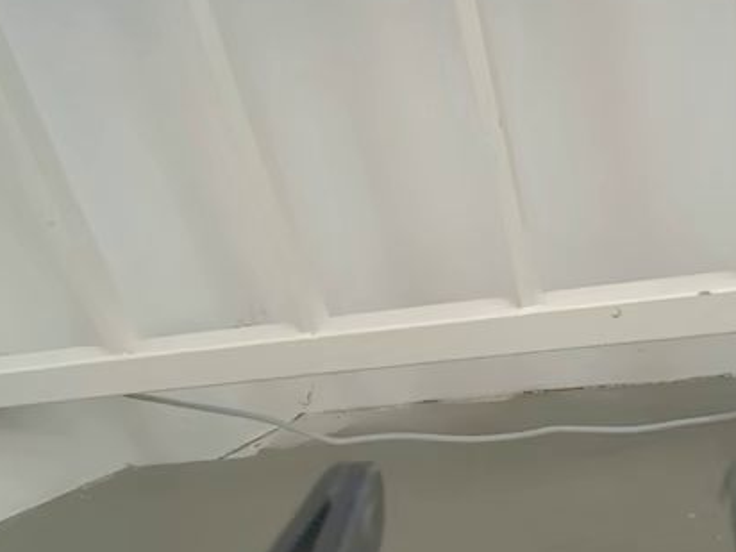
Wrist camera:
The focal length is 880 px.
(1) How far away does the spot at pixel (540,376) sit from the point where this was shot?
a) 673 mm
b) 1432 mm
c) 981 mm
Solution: c) 981 mm
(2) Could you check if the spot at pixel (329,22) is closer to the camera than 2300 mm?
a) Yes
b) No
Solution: a) Yes
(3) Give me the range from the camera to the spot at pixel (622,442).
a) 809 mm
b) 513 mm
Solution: a) 809 mm
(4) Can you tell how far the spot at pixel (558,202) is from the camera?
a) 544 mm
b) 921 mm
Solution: b) 921 mm
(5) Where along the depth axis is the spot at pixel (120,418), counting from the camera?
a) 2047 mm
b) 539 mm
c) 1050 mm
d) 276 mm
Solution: c) 1050 mm
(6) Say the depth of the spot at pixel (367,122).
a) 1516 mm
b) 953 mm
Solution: b) 953 mm
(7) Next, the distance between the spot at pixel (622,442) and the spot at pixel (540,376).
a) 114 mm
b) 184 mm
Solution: b) 184 mm
